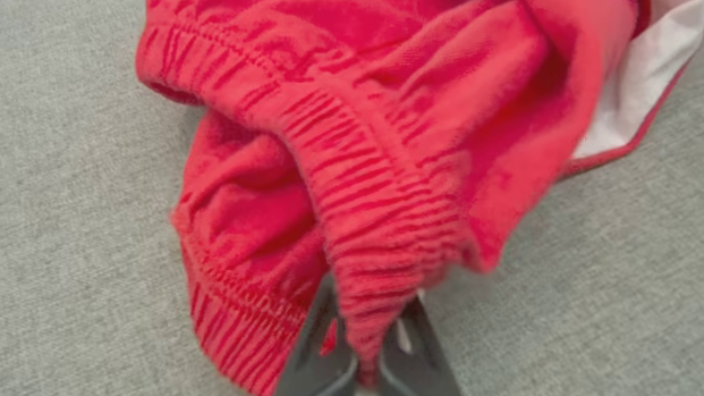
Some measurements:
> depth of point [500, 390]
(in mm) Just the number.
119
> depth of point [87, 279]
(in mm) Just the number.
145
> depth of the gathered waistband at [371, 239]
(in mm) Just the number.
92
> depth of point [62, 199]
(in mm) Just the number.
166
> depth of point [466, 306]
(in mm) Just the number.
132
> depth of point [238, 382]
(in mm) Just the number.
115
